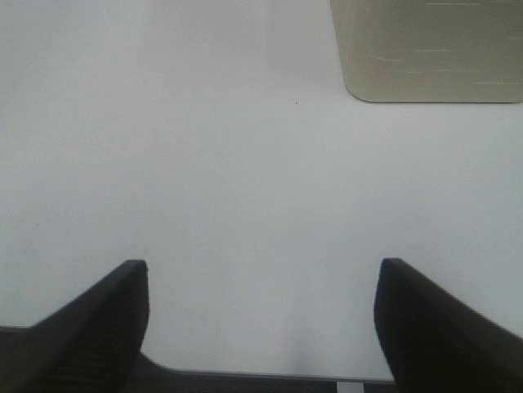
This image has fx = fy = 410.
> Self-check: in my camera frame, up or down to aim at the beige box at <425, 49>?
Up.
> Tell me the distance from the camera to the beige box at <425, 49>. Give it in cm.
38.6 centimetres.
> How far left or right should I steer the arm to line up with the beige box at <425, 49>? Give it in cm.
Right: 15.9 centimetres.
